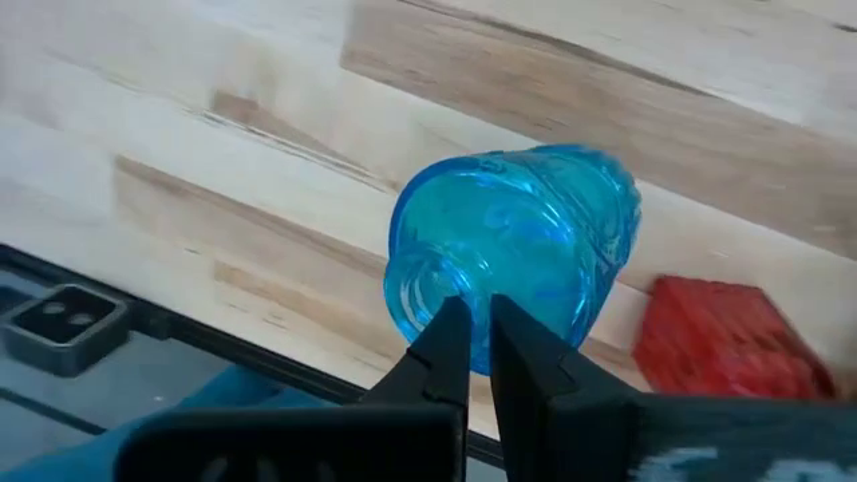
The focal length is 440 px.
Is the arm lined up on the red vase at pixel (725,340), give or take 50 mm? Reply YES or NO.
NO
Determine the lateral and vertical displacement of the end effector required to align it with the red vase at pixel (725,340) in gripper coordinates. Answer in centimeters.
10.9 cm right and 4.6 cm down
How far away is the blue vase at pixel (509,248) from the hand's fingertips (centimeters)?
1.9 cm
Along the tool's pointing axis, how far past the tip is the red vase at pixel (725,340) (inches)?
2.3 in
